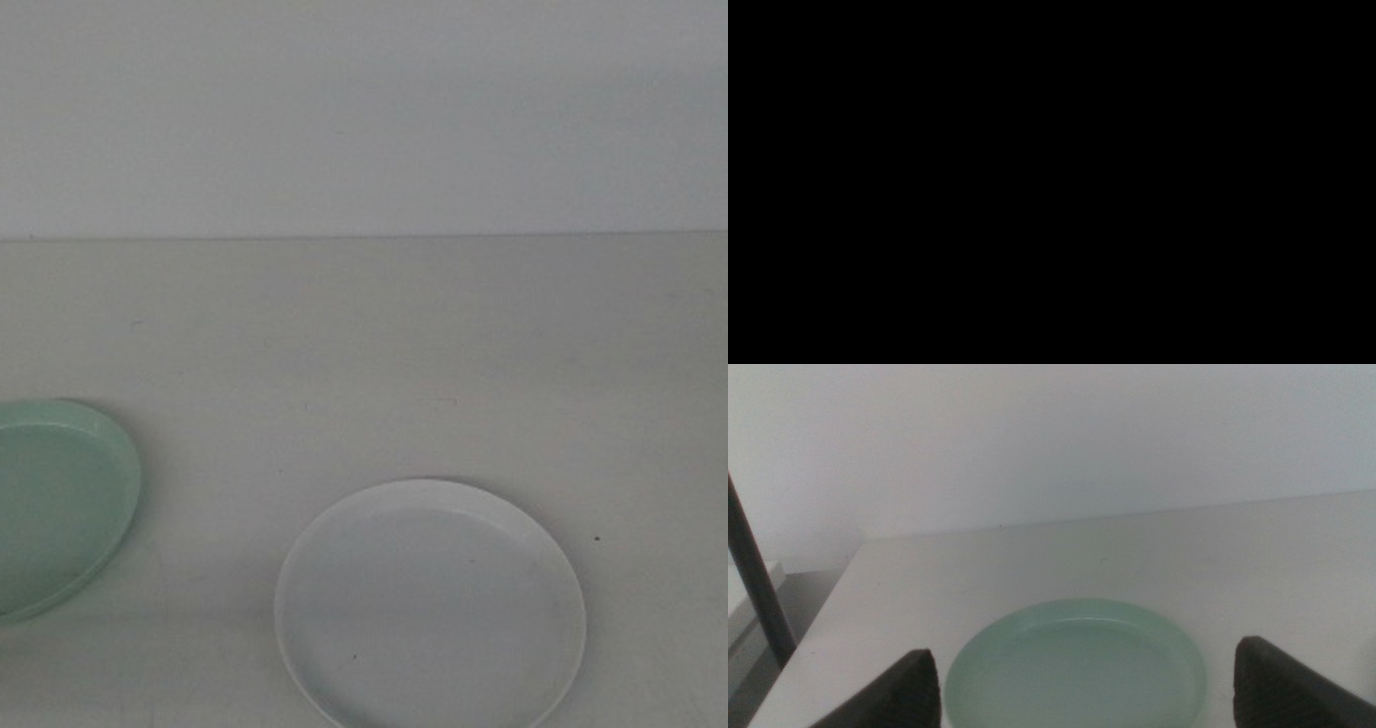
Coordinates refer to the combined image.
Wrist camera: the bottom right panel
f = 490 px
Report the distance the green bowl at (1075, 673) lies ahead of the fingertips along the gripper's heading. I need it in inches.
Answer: 8.5 inches
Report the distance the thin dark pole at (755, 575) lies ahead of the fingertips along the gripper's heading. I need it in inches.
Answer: 10.8 inches
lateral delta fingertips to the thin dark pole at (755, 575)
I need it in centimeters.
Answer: left: 26.7 centimeters
